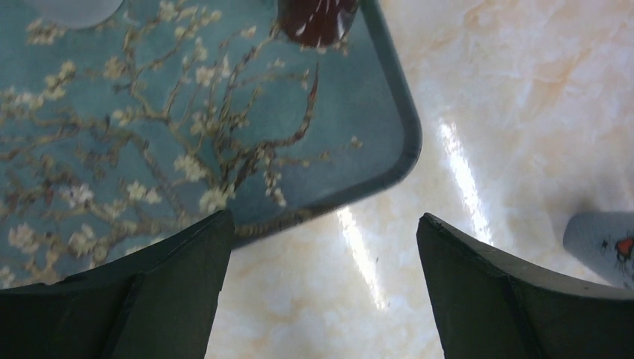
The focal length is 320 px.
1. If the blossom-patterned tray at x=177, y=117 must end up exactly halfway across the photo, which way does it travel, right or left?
right
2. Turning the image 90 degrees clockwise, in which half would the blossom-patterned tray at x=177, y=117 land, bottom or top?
top
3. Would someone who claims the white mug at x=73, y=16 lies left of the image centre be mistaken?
no
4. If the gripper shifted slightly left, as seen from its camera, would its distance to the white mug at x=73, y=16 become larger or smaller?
smaller
